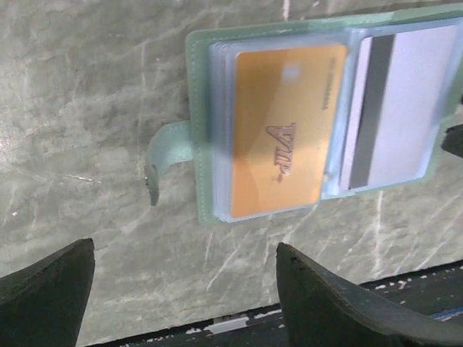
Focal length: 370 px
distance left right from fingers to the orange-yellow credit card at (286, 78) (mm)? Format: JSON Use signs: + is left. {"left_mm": -45}
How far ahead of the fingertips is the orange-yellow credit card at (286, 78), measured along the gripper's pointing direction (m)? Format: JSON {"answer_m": 0.069}
